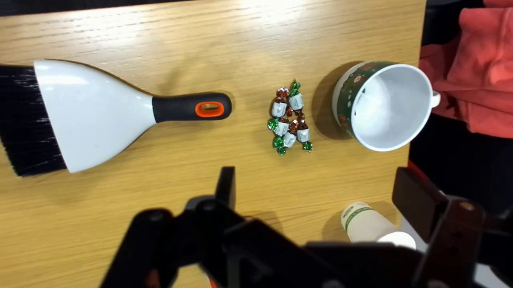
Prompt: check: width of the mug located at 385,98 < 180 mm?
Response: Yes

